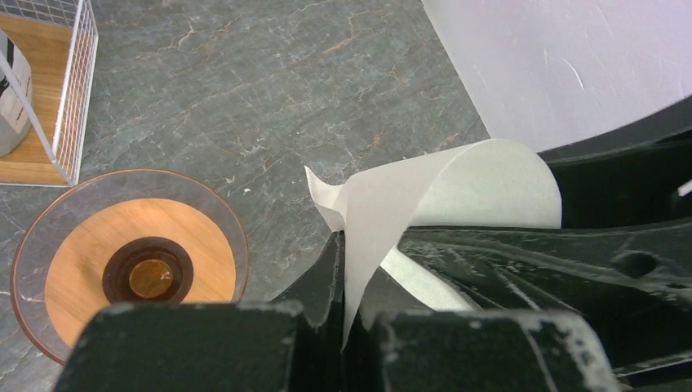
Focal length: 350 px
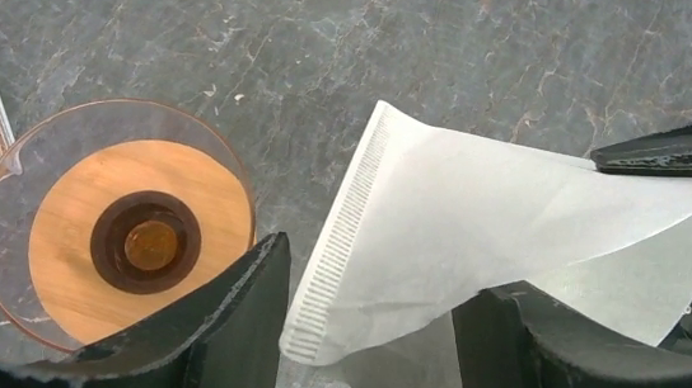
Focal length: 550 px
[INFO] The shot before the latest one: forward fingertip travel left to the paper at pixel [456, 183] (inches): 0.2
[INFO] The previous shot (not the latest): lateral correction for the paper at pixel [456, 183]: right
